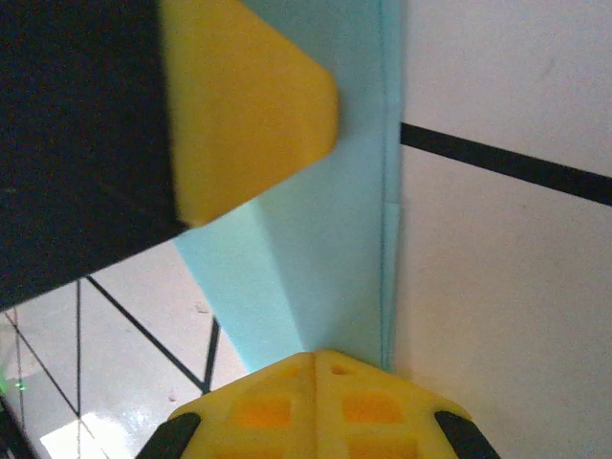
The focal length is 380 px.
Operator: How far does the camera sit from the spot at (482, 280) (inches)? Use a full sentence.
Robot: The z-distance from the camera to the spot at (482, 280) is 2.7 inches.
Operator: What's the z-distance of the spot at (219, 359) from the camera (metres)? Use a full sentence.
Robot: Seen from the camera, the spot at (219, 359) lies at a depth of 0.124 metres.
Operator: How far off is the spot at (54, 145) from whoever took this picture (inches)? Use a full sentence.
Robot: In camera coordinates, the spot at (54, 145) has a depth of 1.8 inches.
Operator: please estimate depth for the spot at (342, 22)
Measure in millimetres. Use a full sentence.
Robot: The spot at (342, 22) lies at roughly 78 millimetres from the camera.
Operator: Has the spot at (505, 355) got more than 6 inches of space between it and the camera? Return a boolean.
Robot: False
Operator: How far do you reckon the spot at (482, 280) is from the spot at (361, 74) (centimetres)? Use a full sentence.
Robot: As the crow flies, the spot at (482, 280) to the spot at (361, 74) is 4.7 centimetres.
